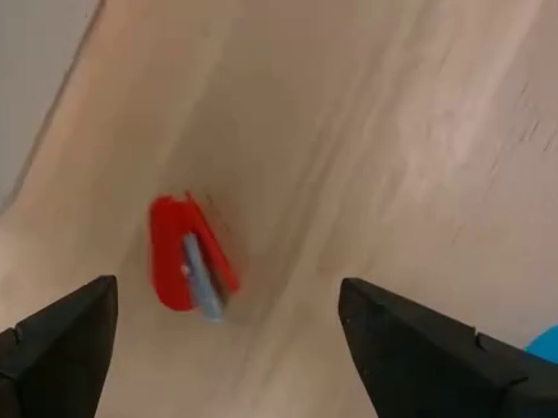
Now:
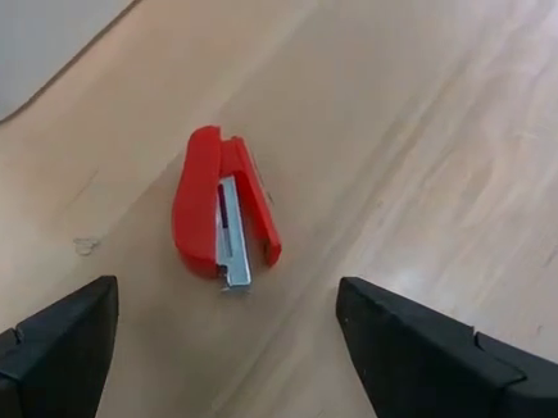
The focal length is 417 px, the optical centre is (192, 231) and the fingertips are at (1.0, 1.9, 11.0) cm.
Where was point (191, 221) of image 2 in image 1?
[167, 282]
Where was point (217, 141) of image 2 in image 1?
[170, 208]
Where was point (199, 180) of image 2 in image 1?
[165, 247]
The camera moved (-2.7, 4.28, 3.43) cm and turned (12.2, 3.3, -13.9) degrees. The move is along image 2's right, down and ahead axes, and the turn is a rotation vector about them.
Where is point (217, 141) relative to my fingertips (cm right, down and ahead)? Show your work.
Match in image 1: (170, 208)
Lens distortion: small
With the camera's turn undone = (170, 208) rotated by (-12.2, -3.3, 13.9) degrees = (141, 289)
Parallax in y = 289 - 141 = 148 px
Pixels from centre = 289 - 231 = 58 px
Depth = (focal length * move down - pixels from centre * move ahead) / parallax = (417 * 4.28 - 58 * 3.43) / 148 = (1784.76 - 198.94) / 148 = 1585.82 / 148 = 10.7 cm
Right of the camera = (x - centre x) * depth / focal length = (217 - 192) * 10.7 / 417 = 0.6 cm
Down from the camera = (y - centre y) * depth / focal length = (141 - 231) * 10.7 / 417 = -2.3 cm
From the fingertips = (right, down, depth) - fingertips = (0.6, -2.3, 10.7) - (1.0, 1.9, 11.0) = (-0.4, -4.2, -0.3) cm
Would closing now pinch that exact spot? no
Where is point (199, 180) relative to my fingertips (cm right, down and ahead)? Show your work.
Match in image 1: (165, 247)
Lens distortion: small
With the camera's turn undone = (165, 247) rotated by (-12.2, -3.3, 13.9) degrees = (126, 327)
Parallax in y = 327 - 180 = 147 px
Pixels from centre = 327 - 231 = 96 px
Depth = (focal length * move down - pixels from centre * move ahead) / parallax = (417 * 4.28 - 96 * 3.43) / 147 = (1784.76 - 329.28) / 147 = 1455.48 / 147 = 9.9 cm
Right of the camera = (x - centre x) * depth / focal length = (199 - 192) * 9.9 / 417 = 0.2 cm
Down from the camera = (y - centre y) * depth / focal length = (180 - 231) * 9.9 / 417 = -1.2 cm
From the fingertips = (right, down, depth) - fingertips = (0.2, -1.2, 9.9) - (1.0, 1.9, 11.0) = (-0.8, -3.1, -1.1) cm
Would closing now pinch that exact spot? no
